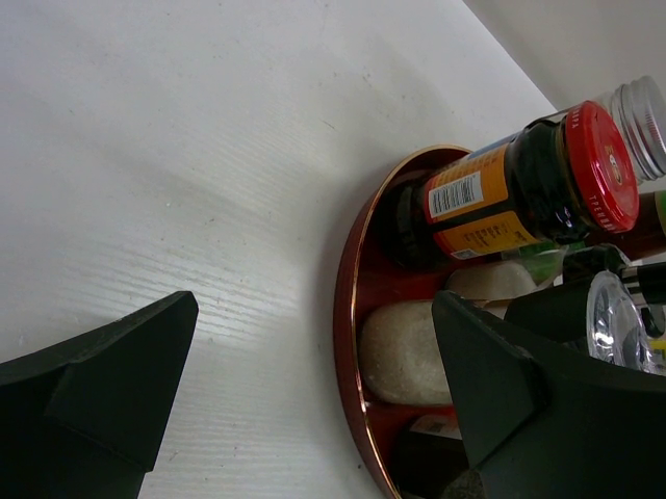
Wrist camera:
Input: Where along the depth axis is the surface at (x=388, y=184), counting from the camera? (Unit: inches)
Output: 10.9 inches
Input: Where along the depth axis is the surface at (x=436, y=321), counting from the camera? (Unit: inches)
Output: 5.8 inches
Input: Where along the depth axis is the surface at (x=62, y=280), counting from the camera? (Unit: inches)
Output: 6.4 inches
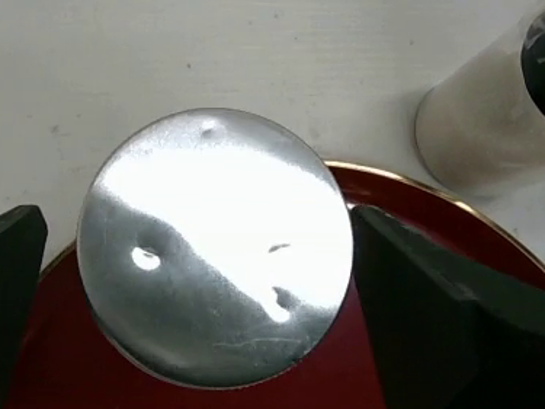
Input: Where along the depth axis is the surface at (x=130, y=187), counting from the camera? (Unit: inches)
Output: 4.6 inches
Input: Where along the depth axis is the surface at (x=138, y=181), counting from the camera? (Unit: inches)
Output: 4.6 inches
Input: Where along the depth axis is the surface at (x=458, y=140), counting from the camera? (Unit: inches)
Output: 10.6 inches
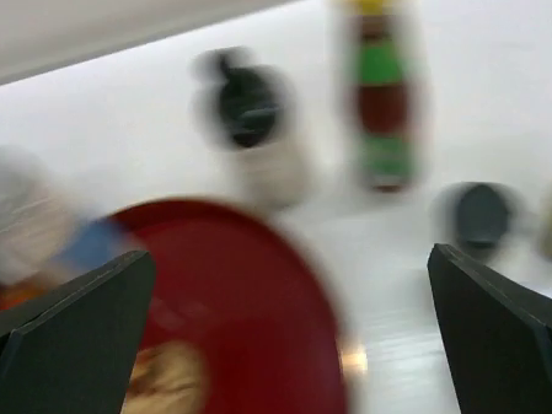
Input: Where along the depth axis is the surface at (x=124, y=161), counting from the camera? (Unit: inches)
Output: 19.0 inches
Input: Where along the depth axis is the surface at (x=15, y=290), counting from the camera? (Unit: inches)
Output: 12.7 inches
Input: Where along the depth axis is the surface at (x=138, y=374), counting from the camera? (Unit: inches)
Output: 14.6 inches
